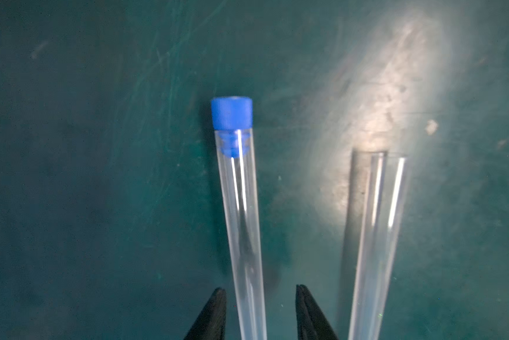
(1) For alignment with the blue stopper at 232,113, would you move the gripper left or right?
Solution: Left, I think.
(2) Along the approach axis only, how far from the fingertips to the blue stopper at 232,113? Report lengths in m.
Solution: Looks like 0.011 m.
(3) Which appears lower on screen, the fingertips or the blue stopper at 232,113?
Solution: The fingertips are lower in the photo.
